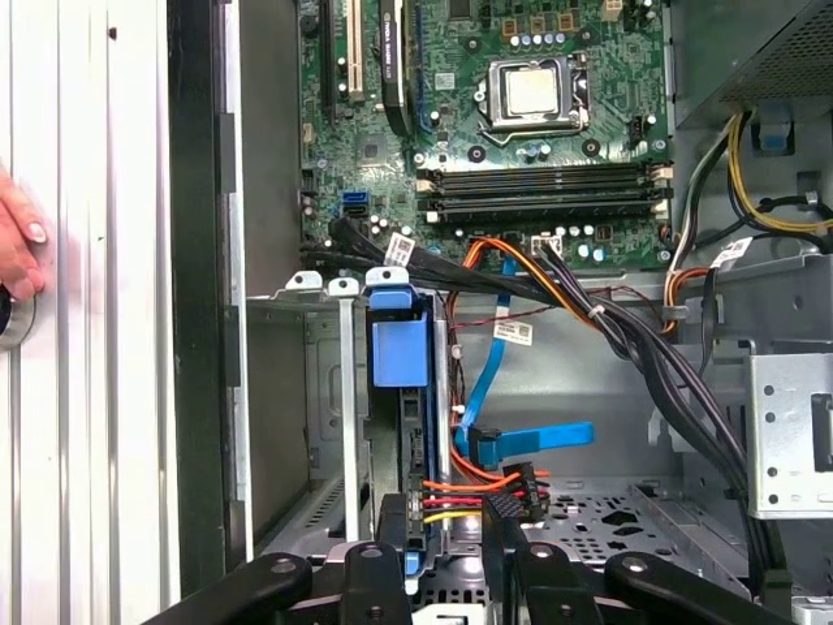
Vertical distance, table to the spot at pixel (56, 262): 0 mm
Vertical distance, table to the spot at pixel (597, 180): 27 mm
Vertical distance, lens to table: 368 mm
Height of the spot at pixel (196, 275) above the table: 178 mm
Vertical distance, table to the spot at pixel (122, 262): 0 mm
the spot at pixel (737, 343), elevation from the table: 88 mm
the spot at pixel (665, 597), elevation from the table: 266 mm
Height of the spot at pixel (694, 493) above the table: 29 mm
